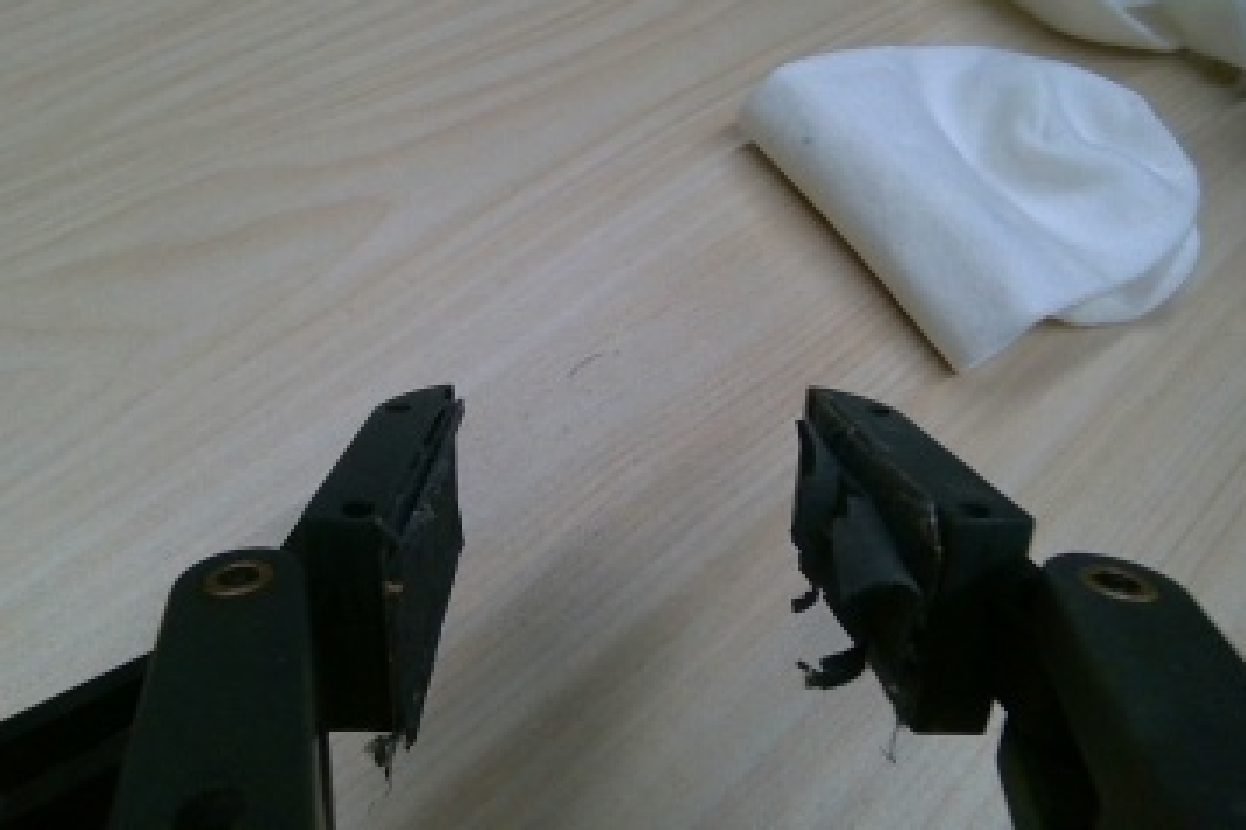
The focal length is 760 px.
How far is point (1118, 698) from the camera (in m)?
0.054
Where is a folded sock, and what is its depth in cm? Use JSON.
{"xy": [992, 187], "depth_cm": 17.3}
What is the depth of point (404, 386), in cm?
14.6
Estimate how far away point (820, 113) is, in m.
0.174
